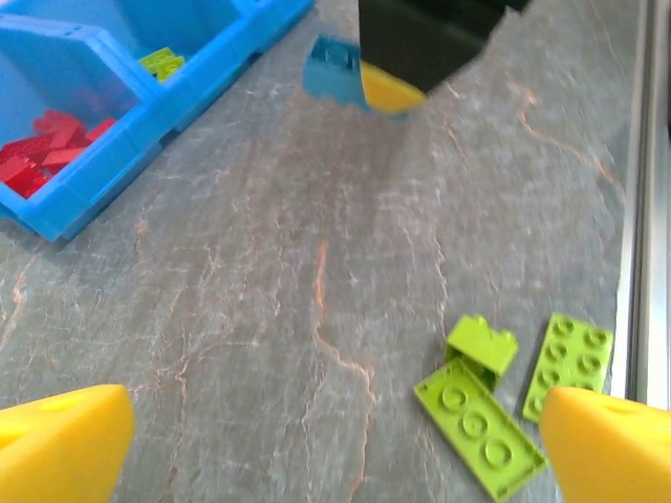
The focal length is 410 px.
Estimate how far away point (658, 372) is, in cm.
21.8
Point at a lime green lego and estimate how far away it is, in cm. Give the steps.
Position in the image: (488, 439)
Edge pixels: (454, 448), (504, 410)
Apparent span = √((504 − 454)² + (448 − 410)²) = 63 px
Real span ≈ 3.3 cm
Distance = focal length × real span / apparent span = 410 × 3.3 / 63 = 21.5 cm
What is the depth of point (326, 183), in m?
0.348
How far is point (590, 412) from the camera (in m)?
0.077
